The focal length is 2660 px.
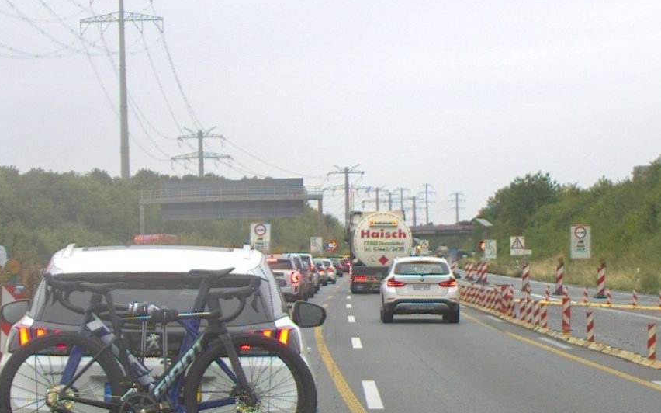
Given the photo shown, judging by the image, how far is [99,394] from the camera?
46.3 feet

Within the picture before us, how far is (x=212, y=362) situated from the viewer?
13.5 m

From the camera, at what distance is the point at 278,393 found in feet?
44.6

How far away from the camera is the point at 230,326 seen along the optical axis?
1344 cm

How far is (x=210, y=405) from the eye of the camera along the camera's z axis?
1350cm

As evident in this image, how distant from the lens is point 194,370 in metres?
13.8

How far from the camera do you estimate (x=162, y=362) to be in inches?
545

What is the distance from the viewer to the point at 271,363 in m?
14.2
